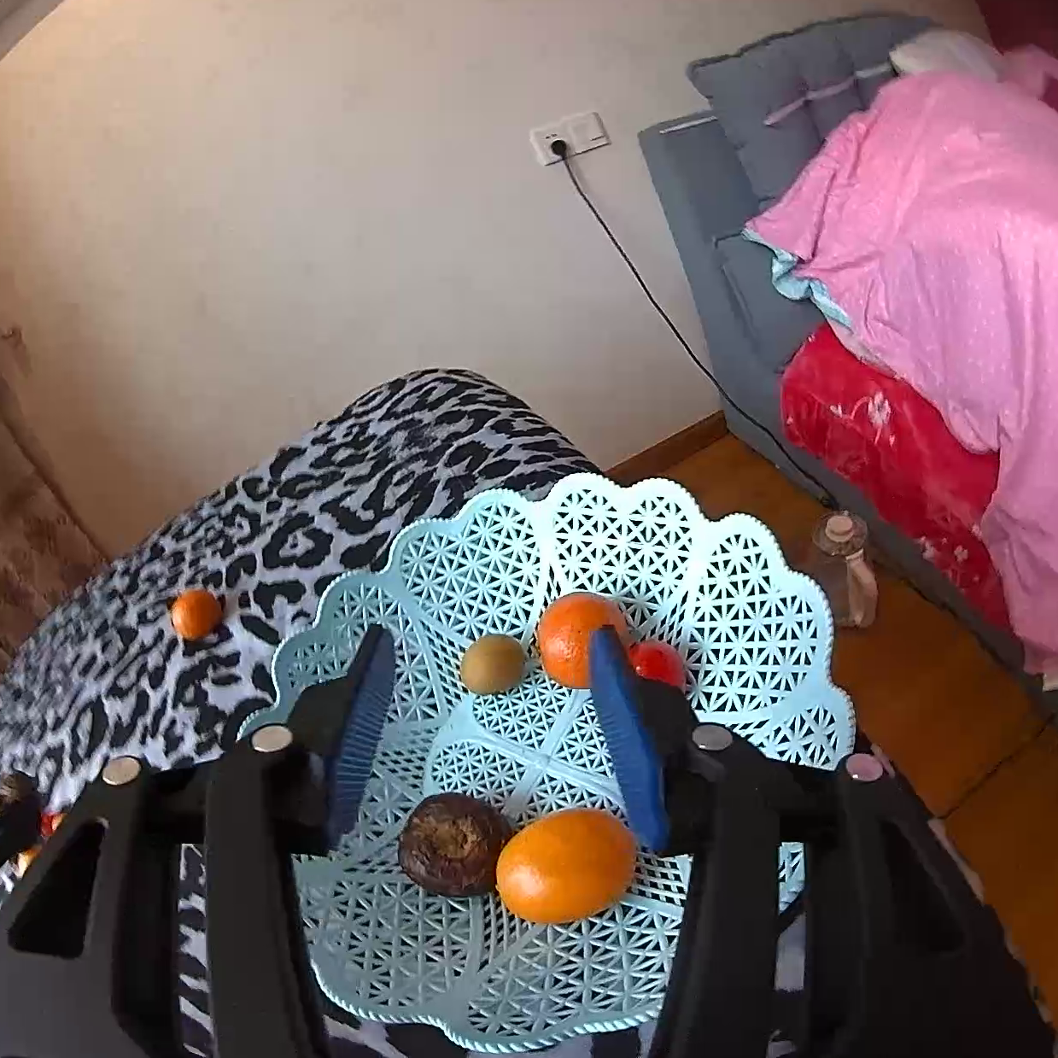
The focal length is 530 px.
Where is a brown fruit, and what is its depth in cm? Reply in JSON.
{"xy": [452, 845], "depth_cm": 15.3}
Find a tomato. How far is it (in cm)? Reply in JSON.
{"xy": [657, 663], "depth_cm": 17.5}
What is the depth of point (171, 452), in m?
1.121
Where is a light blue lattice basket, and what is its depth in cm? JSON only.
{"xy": [749, 598], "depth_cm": 16.9}
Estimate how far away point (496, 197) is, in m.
1.013
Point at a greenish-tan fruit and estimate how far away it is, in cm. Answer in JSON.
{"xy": [490, 663], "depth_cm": 21.1}
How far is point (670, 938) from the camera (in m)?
0.101
